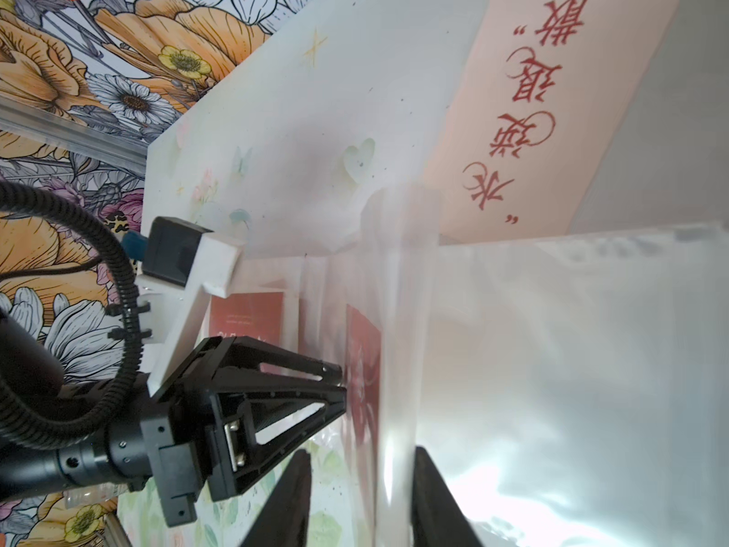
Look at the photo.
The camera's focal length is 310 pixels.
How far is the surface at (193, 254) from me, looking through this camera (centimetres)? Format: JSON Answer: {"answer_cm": 17}
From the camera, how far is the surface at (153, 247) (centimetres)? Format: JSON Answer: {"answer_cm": 16}
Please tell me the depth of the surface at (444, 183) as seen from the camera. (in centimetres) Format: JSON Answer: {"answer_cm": 21}
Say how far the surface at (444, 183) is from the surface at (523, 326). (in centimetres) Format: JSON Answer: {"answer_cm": 10}
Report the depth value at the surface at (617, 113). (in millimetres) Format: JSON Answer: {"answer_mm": 152}
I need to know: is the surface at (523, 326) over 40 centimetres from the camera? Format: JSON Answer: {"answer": false}
